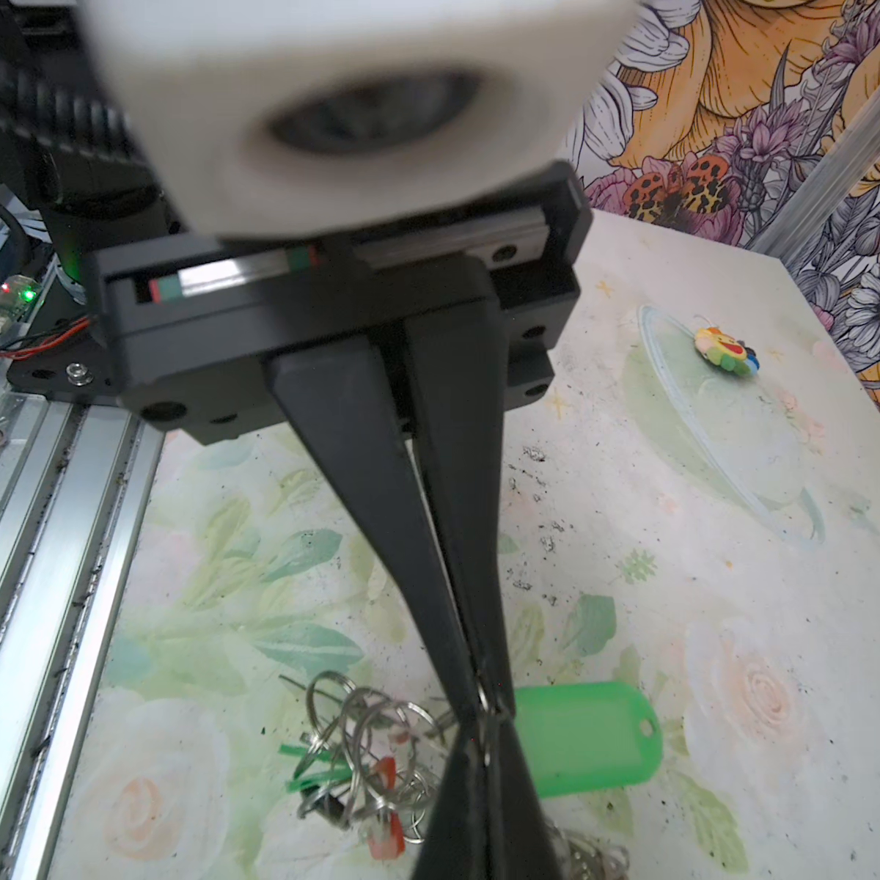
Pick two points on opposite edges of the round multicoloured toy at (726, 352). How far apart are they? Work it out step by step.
Physical size ≈ 7.0 cm
Edge pixels: (695, 335), (758, 369)
Size in the image = sqrt((758 - 695)^2 + (369 - 335)^2) = 72 px
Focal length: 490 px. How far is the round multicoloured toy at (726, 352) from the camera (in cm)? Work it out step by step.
Depth = focal length * physical size / size in the image = 490 * 7.0 / 72 = 47.6 cm
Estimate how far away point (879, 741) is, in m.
0.340
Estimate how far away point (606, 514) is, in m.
0.369
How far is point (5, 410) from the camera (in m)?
0.275
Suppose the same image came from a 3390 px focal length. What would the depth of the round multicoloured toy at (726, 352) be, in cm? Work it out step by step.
Depth = focal length * physical size / size in the image = 3390 * 7.0 / 72 = 329.6 cm
